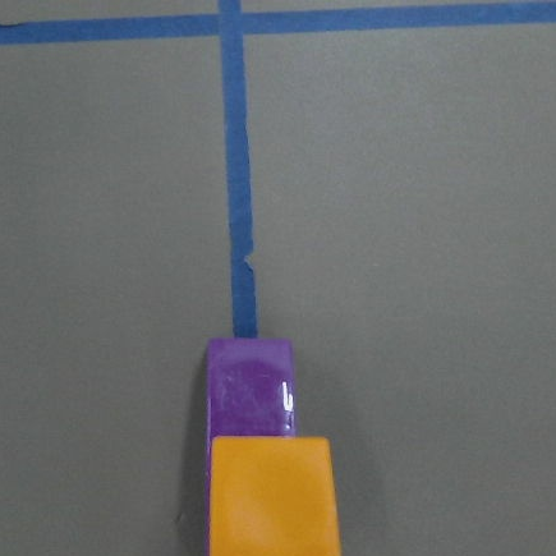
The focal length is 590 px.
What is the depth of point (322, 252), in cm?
24.3
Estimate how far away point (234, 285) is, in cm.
24.1
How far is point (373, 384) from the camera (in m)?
0.237
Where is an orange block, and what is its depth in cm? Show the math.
Position in the image: (275, 555)
Opposite edges: (210, 525), (336, 525)
Apparent size = 336 - 210 = 126 px
Actual size ≈ 3.1 cm
Distance = focal length · actual size / apparent size = 590 · 3.1 / 126 = 14.5 cm
